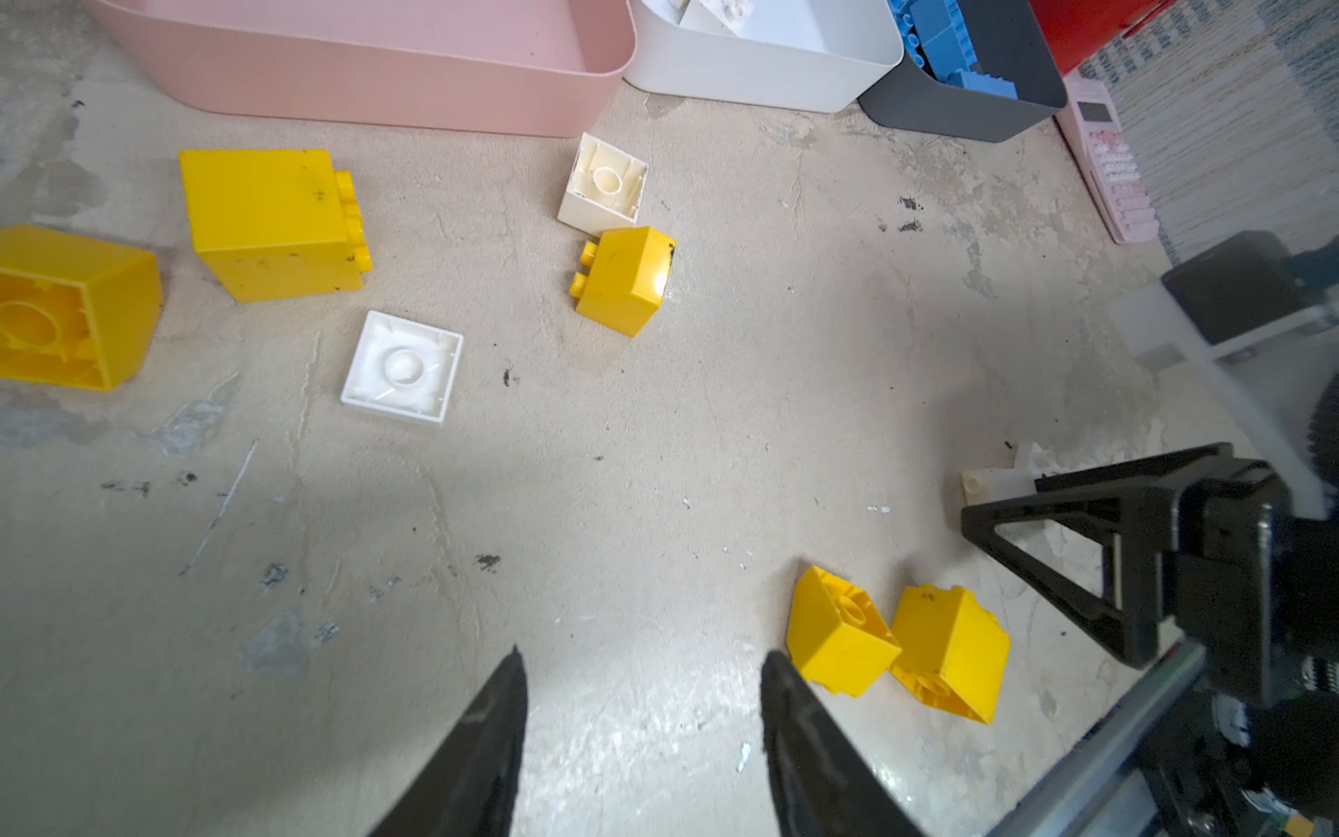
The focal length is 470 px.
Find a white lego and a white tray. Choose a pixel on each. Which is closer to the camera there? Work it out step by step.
White lego: pixel (402, 373), depth ≈ 16.6 cm
White tray: pixel (844, 33), depth ≈ 31.3 cm
Depths: 16.6 < 31.3
Closer to the camera: white lego
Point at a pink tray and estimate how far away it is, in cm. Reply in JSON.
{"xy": [467, 65], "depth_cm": 17.2}
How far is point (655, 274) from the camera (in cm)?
18.8
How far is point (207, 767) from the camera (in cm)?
13.0
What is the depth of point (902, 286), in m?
0.294
